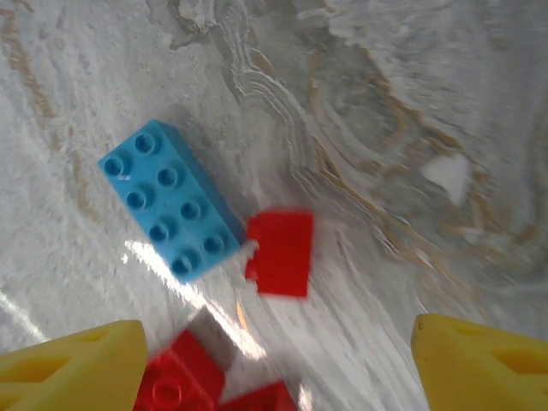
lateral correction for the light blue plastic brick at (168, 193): left
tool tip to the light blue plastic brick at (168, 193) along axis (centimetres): 5.7
